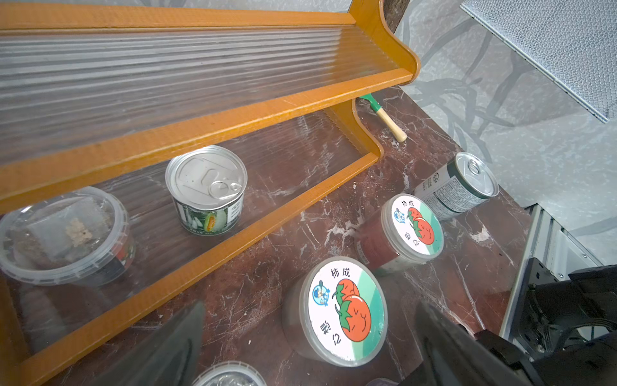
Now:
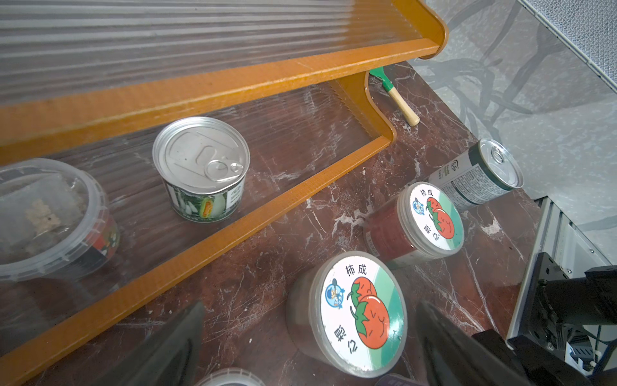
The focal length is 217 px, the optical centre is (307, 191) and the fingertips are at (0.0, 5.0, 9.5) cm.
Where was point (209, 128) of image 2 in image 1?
[212, 154]
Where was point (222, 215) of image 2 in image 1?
[224, 229]
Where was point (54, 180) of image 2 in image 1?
[87, 202]
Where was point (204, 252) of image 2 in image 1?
[208, 262]
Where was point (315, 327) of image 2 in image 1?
[304, 323]
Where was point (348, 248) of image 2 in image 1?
[340, 257]
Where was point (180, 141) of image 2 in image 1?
[188, 166]
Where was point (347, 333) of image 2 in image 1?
[332, 327]
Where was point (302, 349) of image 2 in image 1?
[296, 349]
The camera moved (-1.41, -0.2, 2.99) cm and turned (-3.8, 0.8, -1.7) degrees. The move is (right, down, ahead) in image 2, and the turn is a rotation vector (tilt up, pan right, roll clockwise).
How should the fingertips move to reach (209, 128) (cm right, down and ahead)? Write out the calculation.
Same point in image 1: (212, 154)
Lens distortion: small
Without the rotation = (212, 154) rotated by (3.8, -0.8, 1.7) degrees = (208, 136)
Disparity in y = 136 - 128 = 8 px, too small to triangulate
Depth by eye: about 19.9 cm
Right of the camera: about -9.0 cm
Down from the camera: about -5.5 cm
Offset = (right, down, depth) - fingertips = (-9.0, -5.5, 19.9) - (0.0, 5.0, 9.5) = (-9.0, -10.5, 10.4) cm
Would closing now pinch that exact spot? no
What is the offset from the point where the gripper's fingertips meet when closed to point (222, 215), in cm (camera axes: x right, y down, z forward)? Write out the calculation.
Same point in image 1: (224, 229)
Lens distortion: small
Without the rotation = (224, 229) rotated by (3.8, -0.8, 1.7) degrees = (220, 212)
Disparity in y = 212 - 215 = -3 px, too small to triangulate
Depth by eye: about 22.1 cm
Right of the camera: about -8.6 cm
Down from the camera: about 2.3 cm
Offset = (right, down, depth) - fingertips = (-8.6, 2.3, 22.1) - (0.0, 5.0, 9.5) = (-8.6, -2.7, 12.6) cm
Would closing now pinch that exact spot? no
